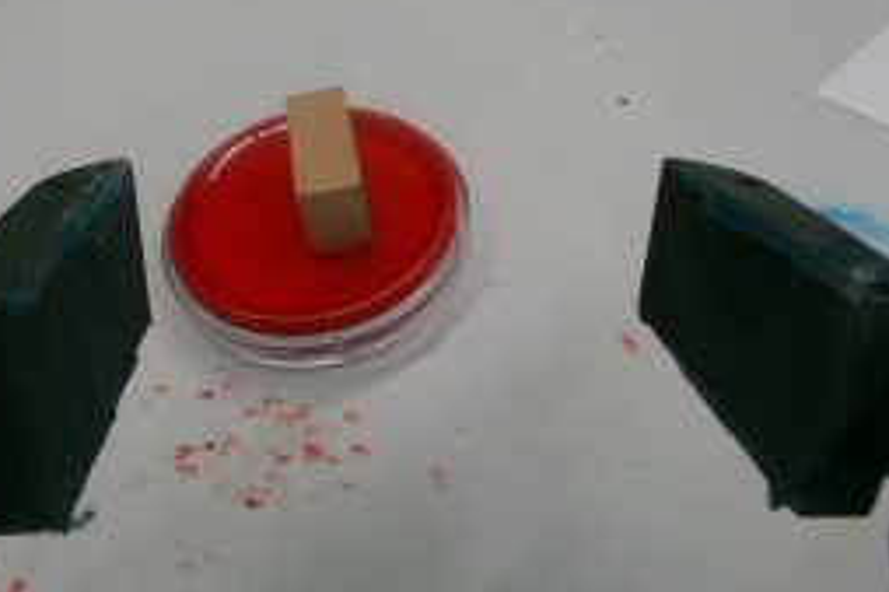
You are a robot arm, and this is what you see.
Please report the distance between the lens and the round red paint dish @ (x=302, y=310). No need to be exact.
18 cm

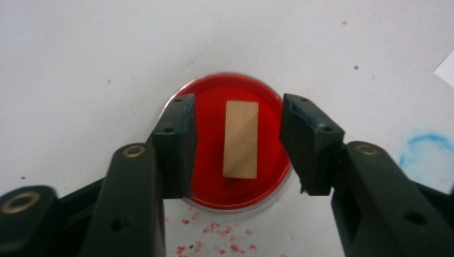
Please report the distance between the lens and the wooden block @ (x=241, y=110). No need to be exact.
11 cm

